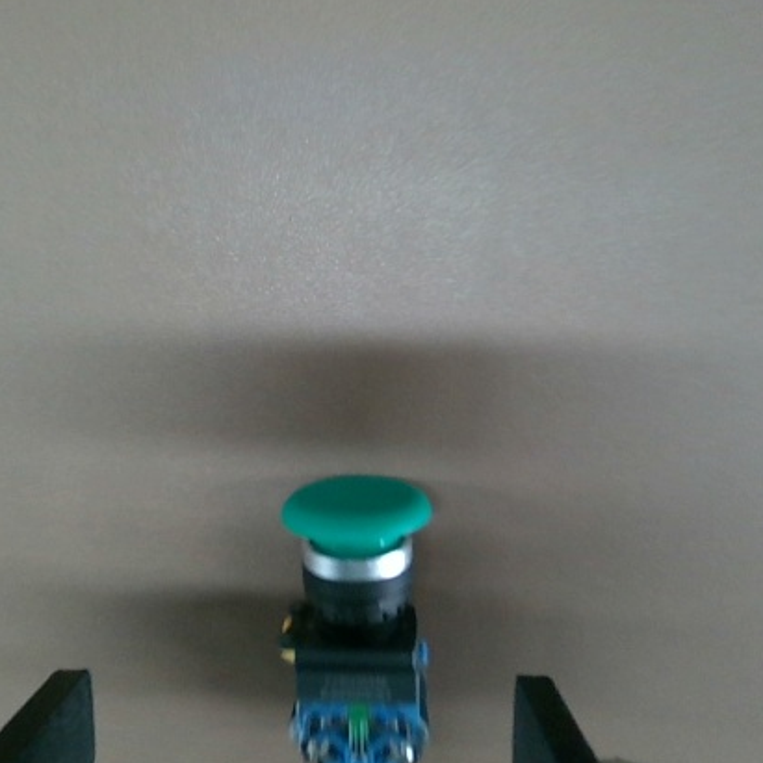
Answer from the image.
- How far must I translate sideways so my jaws align with the green cap? Round it. Tell me briefly.
- Roughly 0.01m to the right for the green cap.
- Teleop question: on the wrist feed, do I drive up or down to aim at the green cap? Tell me briefly.
- Up in the wrist-cam view.
